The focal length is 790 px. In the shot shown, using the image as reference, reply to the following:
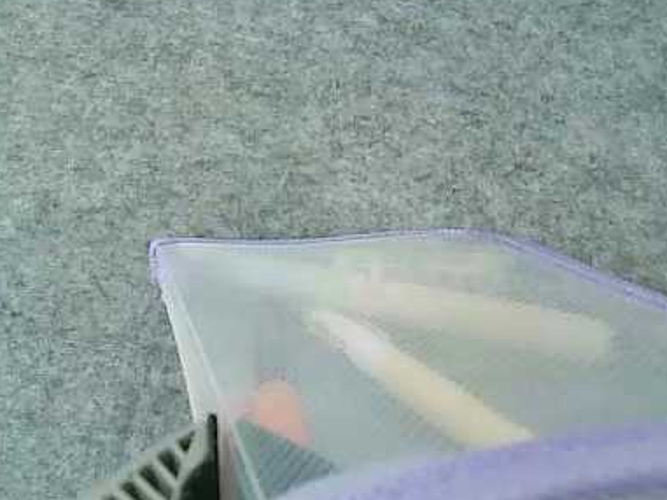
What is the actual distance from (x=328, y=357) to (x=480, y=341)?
5.1 centimetres

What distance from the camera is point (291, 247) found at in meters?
0.292

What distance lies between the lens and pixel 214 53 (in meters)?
0.326

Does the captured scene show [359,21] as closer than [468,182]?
No

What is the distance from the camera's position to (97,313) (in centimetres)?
27.8

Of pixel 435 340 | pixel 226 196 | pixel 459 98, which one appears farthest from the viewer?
pixel 459 98

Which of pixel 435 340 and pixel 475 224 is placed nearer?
pixel 435 340

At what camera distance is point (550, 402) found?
24.1cm

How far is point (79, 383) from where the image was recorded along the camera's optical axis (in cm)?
26.7

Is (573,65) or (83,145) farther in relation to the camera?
(573,65)

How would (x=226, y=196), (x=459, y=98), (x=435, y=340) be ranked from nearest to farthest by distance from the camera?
1. (x=435, y=340)
2. (x=226, y=196)
3. (x=459, y=98)

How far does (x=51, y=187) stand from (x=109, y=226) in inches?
1.09

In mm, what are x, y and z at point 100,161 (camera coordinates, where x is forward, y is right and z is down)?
(302, -89, -34)

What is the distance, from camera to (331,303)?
265mm

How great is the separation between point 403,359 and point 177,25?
6.90 inches

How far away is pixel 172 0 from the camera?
33.5 cm

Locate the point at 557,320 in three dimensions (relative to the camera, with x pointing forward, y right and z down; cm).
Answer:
(26.8, 7.4, 2.4)

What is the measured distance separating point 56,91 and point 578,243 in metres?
0.210

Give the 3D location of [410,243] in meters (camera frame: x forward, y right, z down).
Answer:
(0.297, 0.029, -0.002)

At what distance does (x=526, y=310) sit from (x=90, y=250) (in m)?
0.156

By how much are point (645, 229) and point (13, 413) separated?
0.789 feet

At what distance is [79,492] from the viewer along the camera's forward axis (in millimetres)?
252

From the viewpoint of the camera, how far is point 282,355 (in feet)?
0.800
